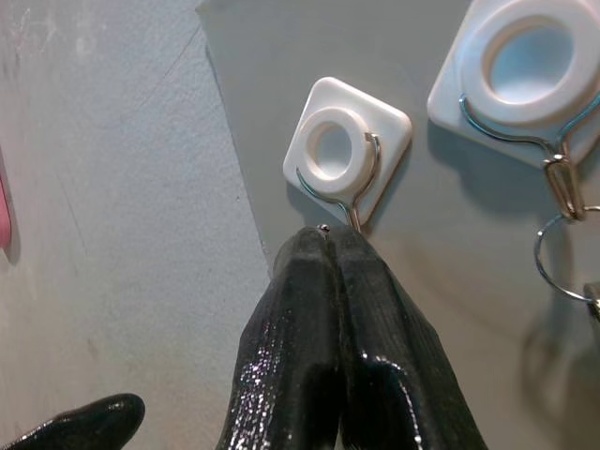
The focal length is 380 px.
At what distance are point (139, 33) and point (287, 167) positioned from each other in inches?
5.56

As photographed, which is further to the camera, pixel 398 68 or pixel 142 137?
pixel 142 137

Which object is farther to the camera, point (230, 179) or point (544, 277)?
point (230, 179)

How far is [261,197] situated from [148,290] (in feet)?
0.432

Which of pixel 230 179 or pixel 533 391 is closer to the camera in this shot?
pixel 533 391

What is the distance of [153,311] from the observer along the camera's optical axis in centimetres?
25.2

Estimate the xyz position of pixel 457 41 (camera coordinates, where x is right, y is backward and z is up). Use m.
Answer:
(0.043, -0.103, 0.049)

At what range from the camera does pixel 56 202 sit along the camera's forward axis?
0.334 meters

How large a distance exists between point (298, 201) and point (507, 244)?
0.254ft

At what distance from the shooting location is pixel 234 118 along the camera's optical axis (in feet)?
0.571

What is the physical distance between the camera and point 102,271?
0.295 m

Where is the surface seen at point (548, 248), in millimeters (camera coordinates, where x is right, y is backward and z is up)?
(66, -99, -8)

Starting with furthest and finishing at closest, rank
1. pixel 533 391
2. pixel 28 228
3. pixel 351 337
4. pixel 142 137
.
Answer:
pixel 28 228
pixel 142 137
pixel 533 391
pixel 351 337

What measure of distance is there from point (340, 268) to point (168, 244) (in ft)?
0.586

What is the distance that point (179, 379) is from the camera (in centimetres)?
24.5

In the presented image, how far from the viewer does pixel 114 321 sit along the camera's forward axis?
29.3 cm

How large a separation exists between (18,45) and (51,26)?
0.073 meters

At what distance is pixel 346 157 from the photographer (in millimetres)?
129

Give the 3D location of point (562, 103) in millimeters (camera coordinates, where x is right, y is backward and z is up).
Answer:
(60, -86, 27)

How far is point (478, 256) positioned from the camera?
0.111 metres

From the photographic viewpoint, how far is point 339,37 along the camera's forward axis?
0.429 ft

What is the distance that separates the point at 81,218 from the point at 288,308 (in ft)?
0.980

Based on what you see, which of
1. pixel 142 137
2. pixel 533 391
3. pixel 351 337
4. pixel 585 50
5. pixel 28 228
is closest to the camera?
pixel 351 337
